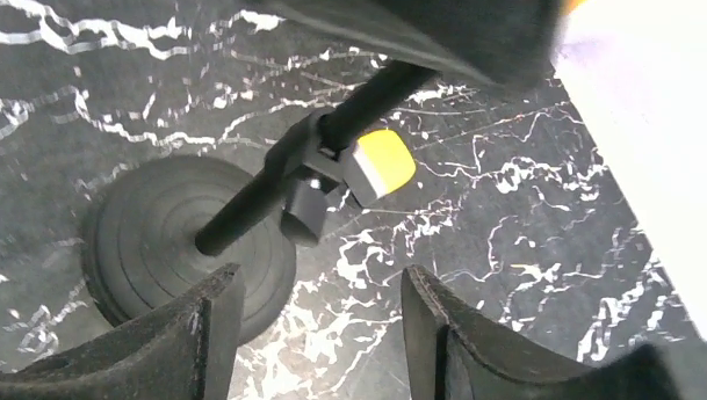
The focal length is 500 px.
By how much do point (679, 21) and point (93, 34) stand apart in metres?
0.532

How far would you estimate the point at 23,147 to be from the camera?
0.823 ft

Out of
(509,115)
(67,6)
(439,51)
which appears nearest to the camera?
(439,51)

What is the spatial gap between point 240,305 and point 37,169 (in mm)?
170

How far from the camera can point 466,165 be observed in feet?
1.420

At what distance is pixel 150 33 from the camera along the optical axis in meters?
0.314

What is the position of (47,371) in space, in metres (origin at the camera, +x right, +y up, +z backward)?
(-0.044, -0.025, -0.070)

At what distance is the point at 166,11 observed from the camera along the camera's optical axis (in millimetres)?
327

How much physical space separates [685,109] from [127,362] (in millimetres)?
599

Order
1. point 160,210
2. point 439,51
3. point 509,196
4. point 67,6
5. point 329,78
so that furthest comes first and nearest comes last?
1. point 509,196
2. point 329,78
3. point 67,6
4. point 160,210
5. point 439,51

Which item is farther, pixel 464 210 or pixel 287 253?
pixel 464 210

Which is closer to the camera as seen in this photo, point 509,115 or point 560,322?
point 560,322

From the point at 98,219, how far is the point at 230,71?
0.137m

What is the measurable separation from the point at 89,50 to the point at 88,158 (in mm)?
69

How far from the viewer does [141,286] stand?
24.8 centimetres

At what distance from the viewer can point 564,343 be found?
1.373ft

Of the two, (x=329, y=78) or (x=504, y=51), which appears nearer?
(x=504, y=51)

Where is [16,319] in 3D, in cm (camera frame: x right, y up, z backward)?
(-15.3, -5.4, -22.2)

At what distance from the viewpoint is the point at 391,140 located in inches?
14.31

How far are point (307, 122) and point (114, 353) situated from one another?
3.96 inches

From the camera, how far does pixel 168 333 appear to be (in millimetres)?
89

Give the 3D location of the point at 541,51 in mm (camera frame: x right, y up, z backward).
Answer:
(43, 34, -117)

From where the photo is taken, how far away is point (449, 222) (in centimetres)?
39.7
